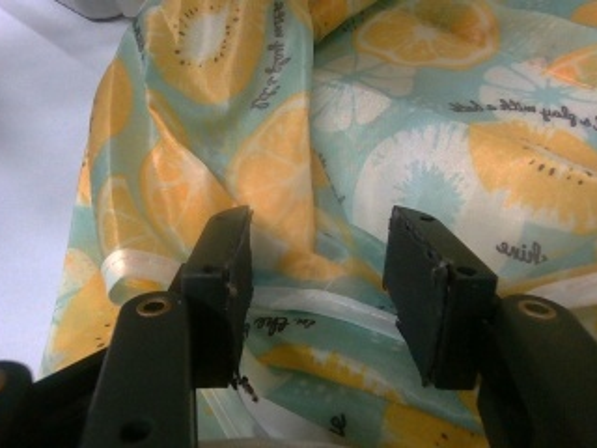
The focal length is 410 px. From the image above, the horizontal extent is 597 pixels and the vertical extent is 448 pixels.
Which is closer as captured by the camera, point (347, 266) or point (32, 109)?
point (347, 266)

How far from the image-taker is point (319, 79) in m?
0.143

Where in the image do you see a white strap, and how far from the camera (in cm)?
(306,301), 9.6 cm

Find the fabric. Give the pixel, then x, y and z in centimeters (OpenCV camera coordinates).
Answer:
[446, 157], at (4.1, -1.8, 11.4)

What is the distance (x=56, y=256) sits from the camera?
133mm

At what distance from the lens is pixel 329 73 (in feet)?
0.473

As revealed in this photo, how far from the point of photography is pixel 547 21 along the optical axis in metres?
0.151

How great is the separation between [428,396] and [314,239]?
0.136 feet

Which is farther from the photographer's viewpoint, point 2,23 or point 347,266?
point 2,23

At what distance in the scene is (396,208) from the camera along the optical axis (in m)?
0.095

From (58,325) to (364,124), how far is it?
0.110 metres

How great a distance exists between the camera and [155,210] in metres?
0.097

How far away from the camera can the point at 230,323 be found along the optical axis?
73 millimetres

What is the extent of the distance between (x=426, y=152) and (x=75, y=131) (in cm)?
14.0

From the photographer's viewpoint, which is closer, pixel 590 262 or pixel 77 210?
pixel 590 262

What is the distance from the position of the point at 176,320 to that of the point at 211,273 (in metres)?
0.010

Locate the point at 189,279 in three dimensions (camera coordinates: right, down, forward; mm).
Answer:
(-19, 10, 71)

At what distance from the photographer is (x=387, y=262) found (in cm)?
9.4

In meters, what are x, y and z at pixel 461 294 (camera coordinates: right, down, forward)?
(0.027, 0.012, 0.070)
